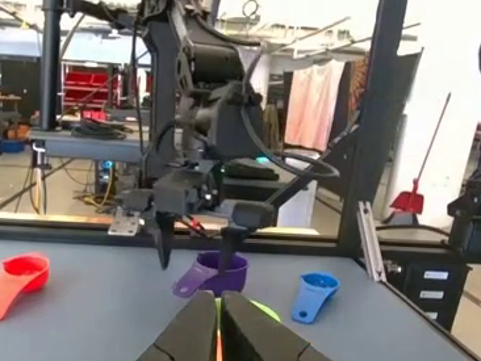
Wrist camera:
Fingertips to the purple measuring cup located at (200, 278): how far?
a: 44.6 cm
b: 90.0 cm
=> a: 44.6 cm
